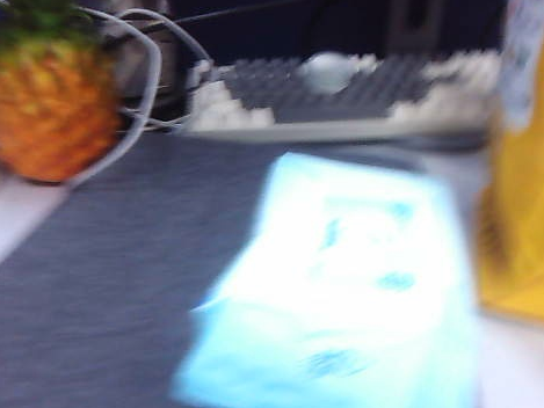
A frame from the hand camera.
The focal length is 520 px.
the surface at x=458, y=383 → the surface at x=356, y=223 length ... 11.3cm.
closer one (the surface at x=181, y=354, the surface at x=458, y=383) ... The surface at x=458, y=383.
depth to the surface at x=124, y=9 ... 50.5cm.
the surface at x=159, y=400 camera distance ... 25.6cm.
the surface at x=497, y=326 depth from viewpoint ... 32.1cm.
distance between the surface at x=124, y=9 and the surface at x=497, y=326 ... 41.7cm.
